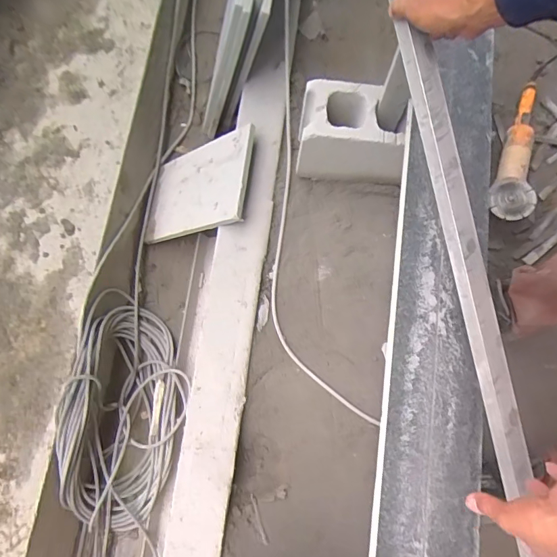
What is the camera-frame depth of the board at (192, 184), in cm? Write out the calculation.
Edge pixels: (251, 124), (147, 243)
Physical size parallel to the image plane ≈ 41.9 cm
Apparent size = sqrt((251 - 147)^2 + (243 - 124)^2) = 158 px
Focal length ≈ 420 px
Depth = focal length * physical size / apparent size = 420 * 41.9 / 158 = 111.4 cm
